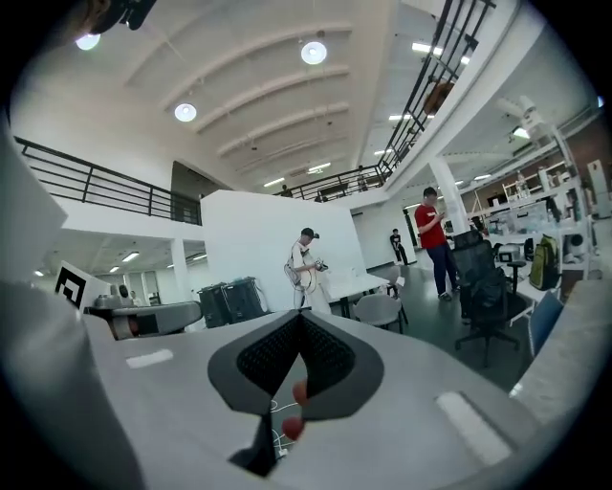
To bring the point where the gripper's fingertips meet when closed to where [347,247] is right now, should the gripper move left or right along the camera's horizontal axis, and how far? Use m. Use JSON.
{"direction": "right", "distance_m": 0.895}

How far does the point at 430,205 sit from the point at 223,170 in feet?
22.328

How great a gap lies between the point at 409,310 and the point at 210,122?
717.6 cm

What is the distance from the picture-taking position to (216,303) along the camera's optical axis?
275.5cm

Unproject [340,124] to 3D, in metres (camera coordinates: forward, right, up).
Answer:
(4.802, 1.433, 4.682)

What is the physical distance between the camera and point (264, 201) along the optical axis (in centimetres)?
331.3

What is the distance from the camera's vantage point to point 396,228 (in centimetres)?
493.2

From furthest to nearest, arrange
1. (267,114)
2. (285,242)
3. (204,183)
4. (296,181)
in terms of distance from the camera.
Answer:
1. (296,181)
2. (204,183)
3. (267,114)
4. (285,242)

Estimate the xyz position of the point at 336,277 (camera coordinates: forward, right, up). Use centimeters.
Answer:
(176.3, 38.7, -43.5)

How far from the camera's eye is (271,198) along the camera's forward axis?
3.286 metres

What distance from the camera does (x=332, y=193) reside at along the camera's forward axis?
15.826 ft

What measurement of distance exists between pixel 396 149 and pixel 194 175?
291.95 inches

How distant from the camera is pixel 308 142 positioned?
5.479 meters

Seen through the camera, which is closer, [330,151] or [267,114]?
[267,114]

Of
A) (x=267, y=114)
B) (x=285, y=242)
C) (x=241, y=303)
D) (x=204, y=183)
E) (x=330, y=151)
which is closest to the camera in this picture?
(x=241, y=303)

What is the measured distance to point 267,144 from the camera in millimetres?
5194

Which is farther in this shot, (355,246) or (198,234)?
(198,234)

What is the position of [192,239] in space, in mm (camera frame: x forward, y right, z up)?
(3328, -2998, 64)

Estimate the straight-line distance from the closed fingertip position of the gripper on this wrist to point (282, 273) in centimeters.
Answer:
314.8

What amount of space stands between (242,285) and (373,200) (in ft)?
14.066

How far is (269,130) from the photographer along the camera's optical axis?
4.452 metres

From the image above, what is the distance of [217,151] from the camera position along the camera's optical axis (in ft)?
15.880

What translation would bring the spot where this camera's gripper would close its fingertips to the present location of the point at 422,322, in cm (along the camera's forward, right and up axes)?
(133.4, 152.3, -98.2)

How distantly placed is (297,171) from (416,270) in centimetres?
685.7

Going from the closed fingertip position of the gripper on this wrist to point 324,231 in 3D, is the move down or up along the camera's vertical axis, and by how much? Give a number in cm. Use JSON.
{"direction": "up", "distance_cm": 28.7}

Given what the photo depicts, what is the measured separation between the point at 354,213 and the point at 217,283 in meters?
4.945
